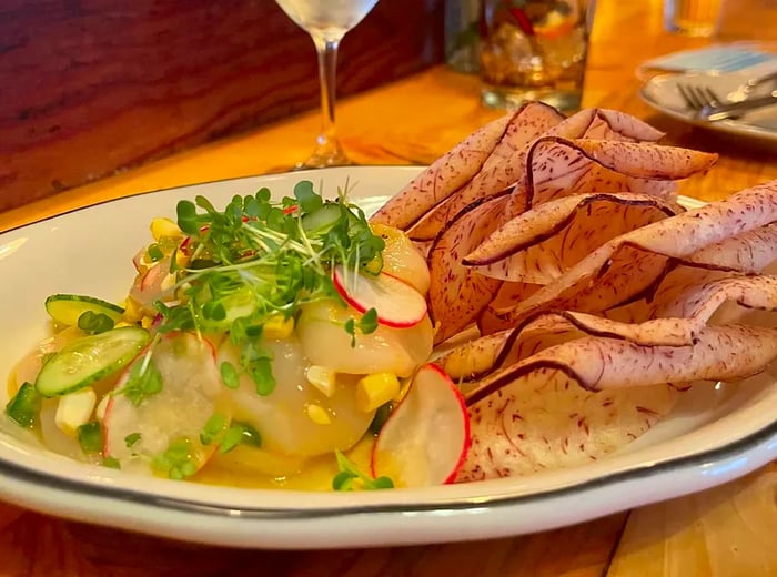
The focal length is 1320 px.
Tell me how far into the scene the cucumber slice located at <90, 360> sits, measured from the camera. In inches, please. ~14.0 in.
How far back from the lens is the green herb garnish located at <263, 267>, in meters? ~0.360 m.
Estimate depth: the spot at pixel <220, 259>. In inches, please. ~14.5 in.
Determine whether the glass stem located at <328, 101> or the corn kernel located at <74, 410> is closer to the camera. The corn kernel.
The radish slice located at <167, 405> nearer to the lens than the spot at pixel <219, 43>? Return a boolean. True
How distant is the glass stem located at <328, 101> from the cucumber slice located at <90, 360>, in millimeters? ~298 mm.
